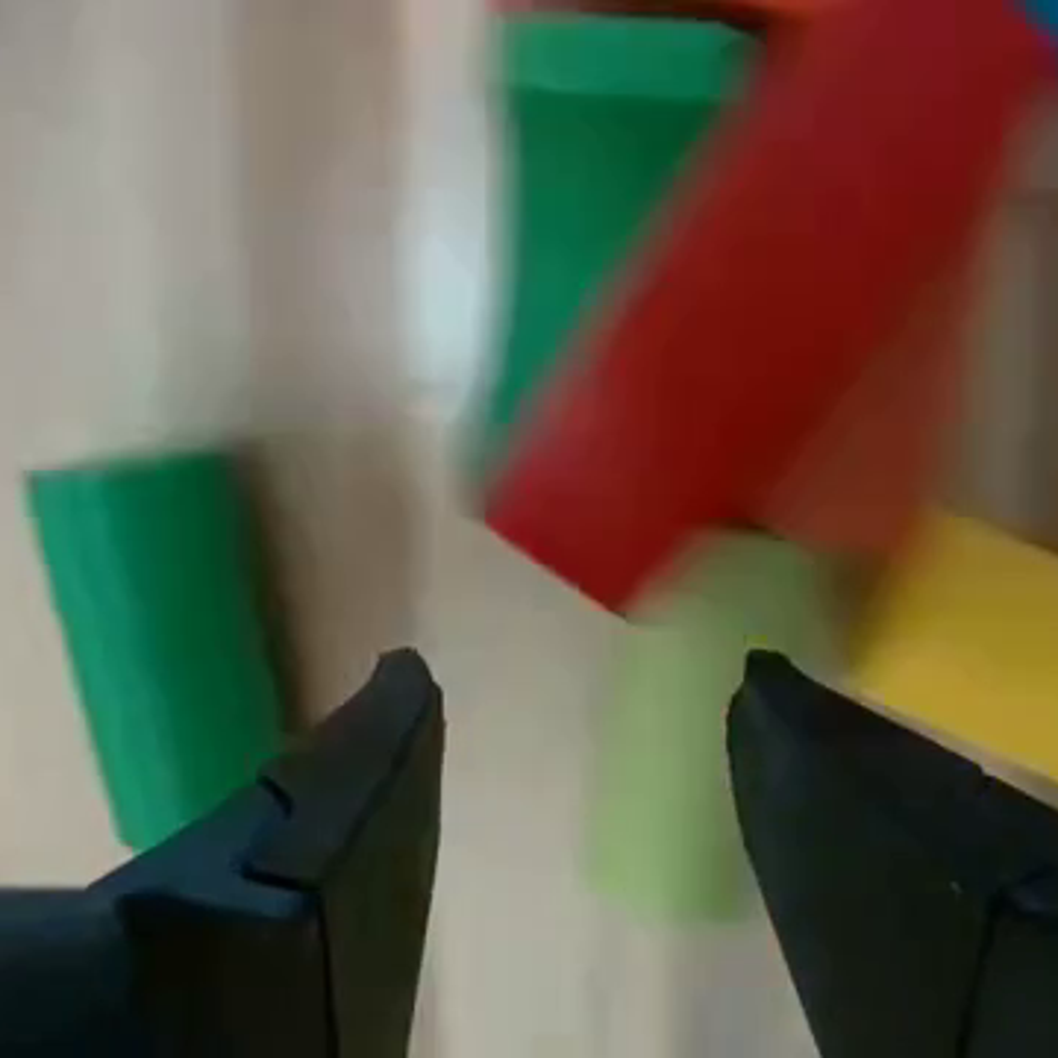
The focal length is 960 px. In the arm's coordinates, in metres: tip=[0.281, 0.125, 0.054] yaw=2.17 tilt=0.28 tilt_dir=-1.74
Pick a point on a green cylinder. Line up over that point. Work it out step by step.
Green cylinder: at (142, 518)
Going straight down, the gripper lands at: (604, 642)
Offset right in the picture ≈ -0.070 m
Offset up in the picture ≈ 0.016 m
Picture right, in the arm's axes = (cos(yaw), sin(yaw)) = (cos(2.17), sin(2.17)) = (-0.564, 0.826)
Picture up, in the arm's axes = (-sin(yaw), cos(yaw)) = (-0.826, -0.564)
Move = offset right × picture right + offset up × picture up = -0.070 × (-0.564, 0.826) + 0.016 × (-0.826, -0.564) = (0.026, -0.067) m
Goal = tip + move = (0.281, 0.125) + (0.026, -0.067) = (0.307, 0.058) m
Distance to move = √(0.026² + (-0.067)²) = 0.072 m
Lined up before moving (within 0.02 m)? 0.072 ≥ 0.02, so no
